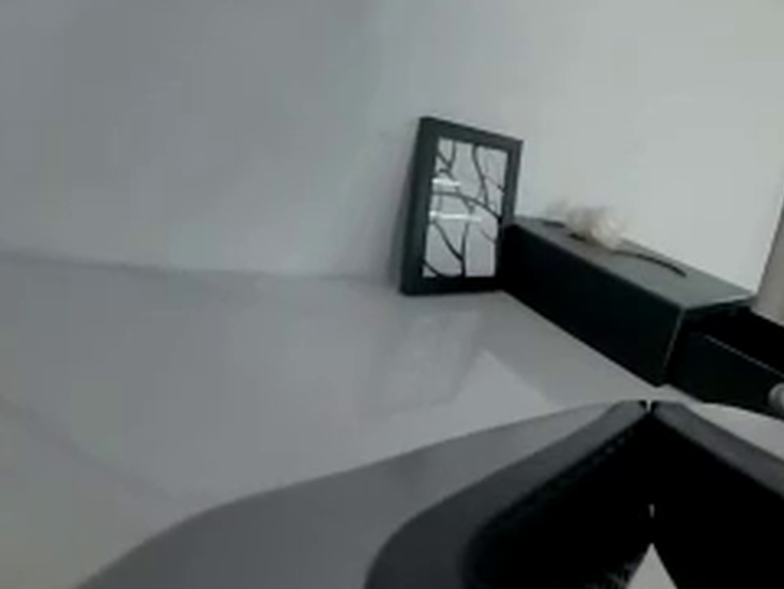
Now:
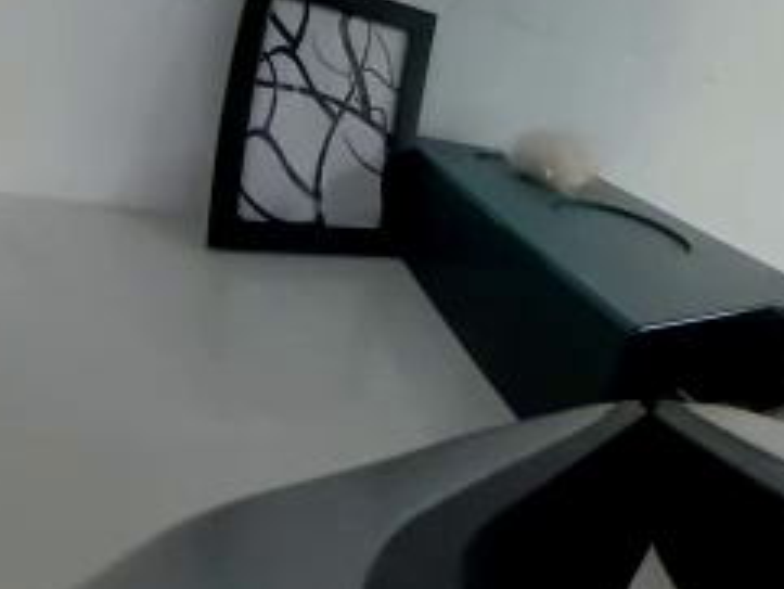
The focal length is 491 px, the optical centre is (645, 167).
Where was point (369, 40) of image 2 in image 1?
[487, 160]
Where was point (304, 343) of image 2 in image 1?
[499, 341]
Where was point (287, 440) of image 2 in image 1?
[529, 381]
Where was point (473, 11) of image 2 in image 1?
[538, 133]
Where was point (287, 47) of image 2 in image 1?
[446, 168]
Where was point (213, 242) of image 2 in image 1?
[404, 292]
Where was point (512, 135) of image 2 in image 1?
[566, 210]
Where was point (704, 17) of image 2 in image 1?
[669, 115]
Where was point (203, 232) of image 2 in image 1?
[397, 287]
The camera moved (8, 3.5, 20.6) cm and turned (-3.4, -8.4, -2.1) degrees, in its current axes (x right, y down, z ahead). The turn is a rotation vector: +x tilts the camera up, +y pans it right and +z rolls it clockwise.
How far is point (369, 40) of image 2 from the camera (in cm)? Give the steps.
In image 1: (487, 160)
Lens distortion: too large to triangulate
Depth: about 26.2 cm
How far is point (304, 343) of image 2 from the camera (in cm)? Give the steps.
In image 1: (499, 341)
Lens distortion: too large to triangulate
Depth: about 17.7 cm
